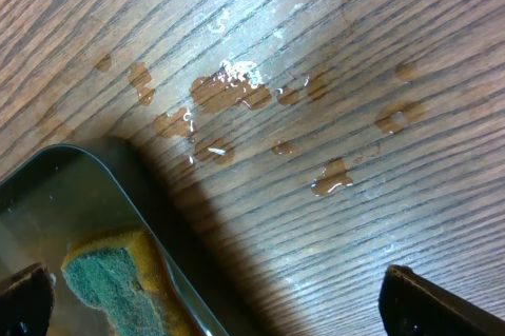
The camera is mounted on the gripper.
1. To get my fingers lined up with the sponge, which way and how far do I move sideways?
left by 2.1 in
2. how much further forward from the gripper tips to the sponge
approximately 2.6 in
